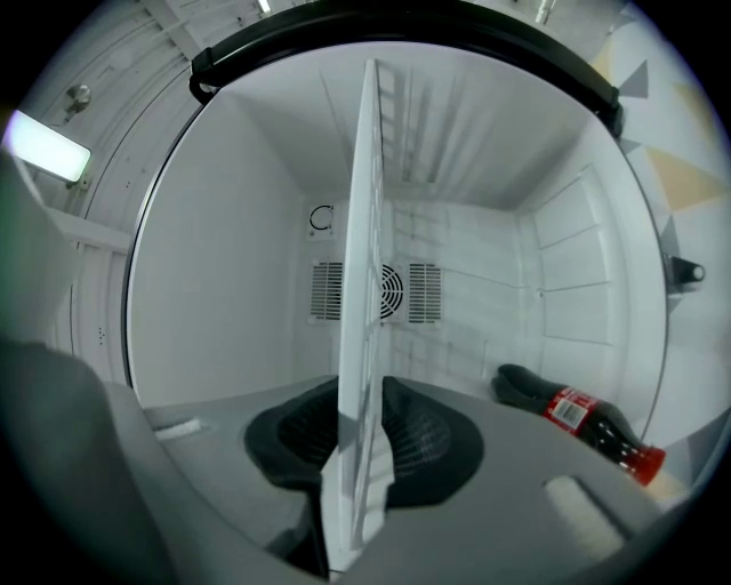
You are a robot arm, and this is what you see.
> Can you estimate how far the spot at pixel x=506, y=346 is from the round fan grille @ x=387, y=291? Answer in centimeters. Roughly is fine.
21
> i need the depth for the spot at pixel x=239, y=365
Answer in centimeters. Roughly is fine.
16
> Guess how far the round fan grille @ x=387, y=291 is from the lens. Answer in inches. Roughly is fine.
10
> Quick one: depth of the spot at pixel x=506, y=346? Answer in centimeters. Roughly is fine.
22
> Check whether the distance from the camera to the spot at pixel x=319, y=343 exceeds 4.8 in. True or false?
True.
